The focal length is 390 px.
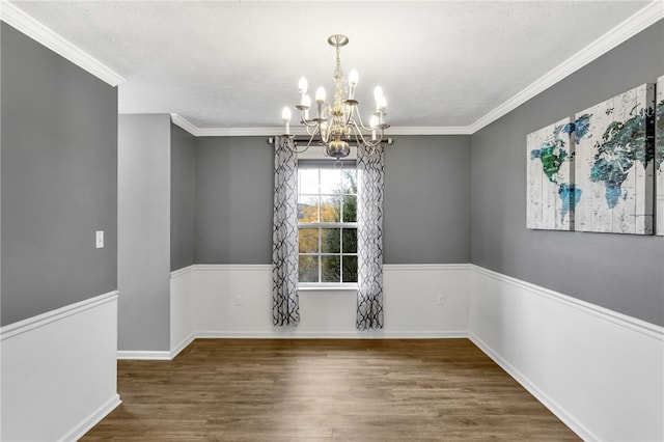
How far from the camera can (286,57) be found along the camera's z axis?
2.57 meters

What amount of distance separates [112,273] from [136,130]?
166 centimetres

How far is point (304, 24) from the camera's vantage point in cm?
213

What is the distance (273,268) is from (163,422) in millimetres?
2079

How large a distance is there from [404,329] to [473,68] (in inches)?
118

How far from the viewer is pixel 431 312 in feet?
15.3

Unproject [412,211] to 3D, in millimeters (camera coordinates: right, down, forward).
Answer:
(954, -117, 4660)

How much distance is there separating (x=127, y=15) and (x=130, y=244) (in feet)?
8.15

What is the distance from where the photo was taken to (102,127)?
2807 mm

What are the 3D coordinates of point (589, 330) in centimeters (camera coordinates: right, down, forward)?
(163, 69, 248)

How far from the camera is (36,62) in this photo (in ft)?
7.21

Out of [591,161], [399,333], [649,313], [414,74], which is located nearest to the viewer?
[649,313]

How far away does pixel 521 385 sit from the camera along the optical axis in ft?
10.8

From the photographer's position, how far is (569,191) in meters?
2.64

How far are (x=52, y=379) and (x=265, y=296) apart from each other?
2480mm

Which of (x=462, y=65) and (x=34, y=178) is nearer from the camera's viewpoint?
(x=34, y=178)

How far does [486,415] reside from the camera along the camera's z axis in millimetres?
2816

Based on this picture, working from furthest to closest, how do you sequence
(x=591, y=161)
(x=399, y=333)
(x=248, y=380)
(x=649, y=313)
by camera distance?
(x=399, y=333), (x=248, y=380), (x=591, y=161), (x=649, y=313)

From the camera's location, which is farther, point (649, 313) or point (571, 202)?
point (571, 202)

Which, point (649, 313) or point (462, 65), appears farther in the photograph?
point (462, 65)

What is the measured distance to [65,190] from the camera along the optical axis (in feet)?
7.98

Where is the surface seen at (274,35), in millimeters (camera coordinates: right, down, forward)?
(-333, -1070, 2268)

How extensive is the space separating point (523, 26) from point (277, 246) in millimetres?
3207
